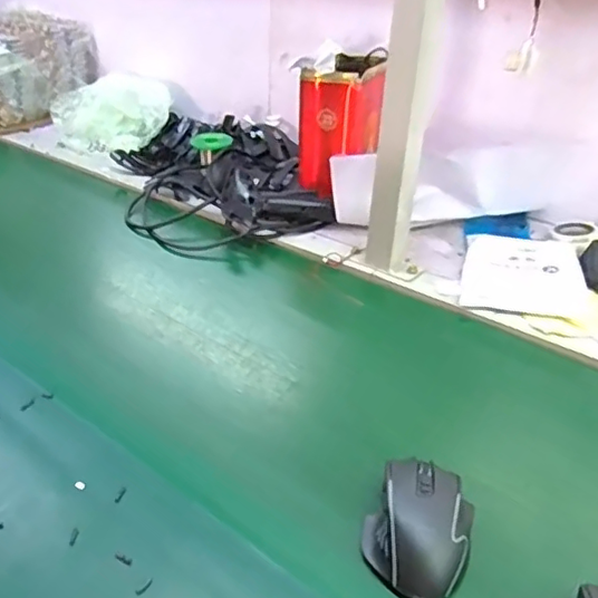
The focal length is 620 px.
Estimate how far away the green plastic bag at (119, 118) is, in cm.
120.3
